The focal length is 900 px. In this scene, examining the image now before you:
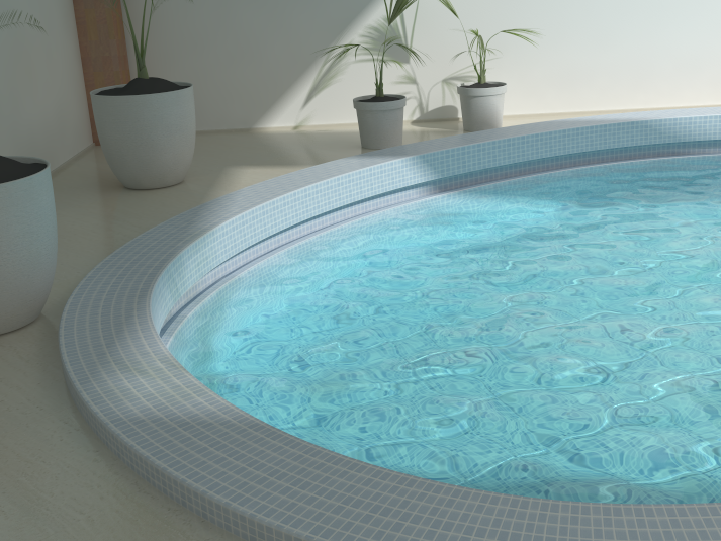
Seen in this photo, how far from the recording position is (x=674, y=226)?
5439 millimetres

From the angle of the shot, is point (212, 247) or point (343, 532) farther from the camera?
point (212, 247)

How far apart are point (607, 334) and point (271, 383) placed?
4.94 ft

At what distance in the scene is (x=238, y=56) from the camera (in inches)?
301

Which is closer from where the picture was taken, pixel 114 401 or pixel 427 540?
pixel 427 540

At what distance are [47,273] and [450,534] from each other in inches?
90.0

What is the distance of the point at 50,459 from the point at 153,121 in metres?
3.33

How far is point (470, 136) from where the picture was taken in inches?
265

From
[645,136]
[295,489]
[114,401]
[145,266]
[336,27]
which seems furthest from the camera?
[336,27]

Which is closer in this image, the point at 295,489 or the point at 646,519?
the point at 646,519

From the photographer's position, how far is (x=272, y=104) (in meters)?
7.79

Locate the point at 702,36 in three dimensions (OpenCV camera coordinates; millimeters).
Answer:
(2971, -2029, 7571)

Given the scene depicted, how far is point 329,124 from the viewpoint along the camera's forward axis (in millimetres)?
7830

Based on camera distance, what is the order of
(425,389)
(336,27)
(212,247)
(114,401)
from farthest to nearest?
1. (336,27)
2. (212,247)
3. (425,389)
4. (114,401)

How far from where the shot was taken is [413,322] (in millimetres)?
4275

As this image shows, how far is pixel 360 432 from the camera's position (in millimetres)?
3333

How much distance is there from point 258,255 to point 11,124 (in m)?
1.94

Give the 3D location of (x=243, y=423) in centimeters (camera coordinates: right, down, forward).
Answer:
(-35, 46, 276)

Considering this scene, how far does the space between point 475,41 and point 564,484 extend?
212 inches

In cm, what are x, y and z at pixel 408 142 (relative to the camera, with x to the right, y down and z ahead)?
(38, -102, 704)

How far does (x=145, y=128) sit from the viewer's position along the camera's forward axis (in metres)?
5.74

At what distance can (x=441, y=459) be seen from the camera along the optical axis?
312 cm

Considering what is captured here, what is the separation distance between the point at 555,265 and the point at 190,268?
1955mm
